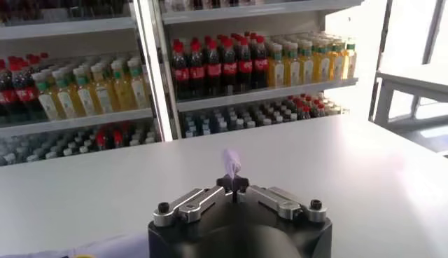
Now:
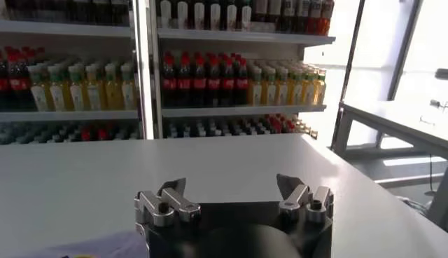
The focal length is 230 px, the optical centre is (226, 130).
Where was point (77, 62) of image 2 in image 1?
[82, 63]
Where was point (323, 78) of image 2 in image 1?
[352, 46]
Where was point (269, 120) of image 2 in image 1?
[294, 102]
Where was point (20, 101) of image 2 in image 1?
[30, 112]
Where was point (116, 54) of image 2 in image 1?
[123, 48]
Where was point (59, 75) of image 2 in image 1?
[65, 79]
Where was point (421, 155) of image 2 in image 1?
out of view
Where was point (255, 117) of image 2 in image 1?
[278, 100]
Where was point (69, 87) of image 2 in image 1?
[77, 91]
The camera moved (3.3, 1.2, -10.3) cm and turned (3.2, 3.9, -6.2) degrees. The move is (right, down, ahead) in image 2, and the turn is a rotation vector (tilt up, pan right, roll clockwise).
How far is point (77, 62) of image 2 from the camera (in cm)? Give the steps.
Same point in image 1: (82, 63)
Lens distortion: small
Without the rotation = (82, 63) rotated by (-3.2, -3.9, 6.2) degrees = (70, 58)
Parallax in x = 70 - 77 = -7 px, too small to triangulate
Depth ≈ 115.1 cm
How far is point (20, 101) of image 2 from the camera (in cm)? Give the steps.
Same point in image 1: (30, 112)
Lens distortion: small
Without the rotation = (30, 112) rotated by (-3.2, -3.9, 6.2) degrees = (5, 101)
Parallax in x = 5 - 20 = -15 px
Pixels from centre = 5 - 226 = -221 px
Depth = (focal length · move right - pixels from centre · move ahead) / parallax = (230 · 3.3 - (-221) · (-10.3)) / (-15) = (759 - 2276.3) / (-15) = -1517.3 / (-15) = 101.2 cm
